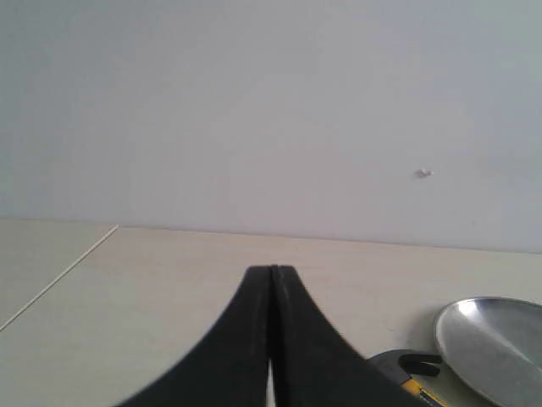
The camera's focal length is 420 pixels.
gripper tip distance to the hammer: 339 millimeters
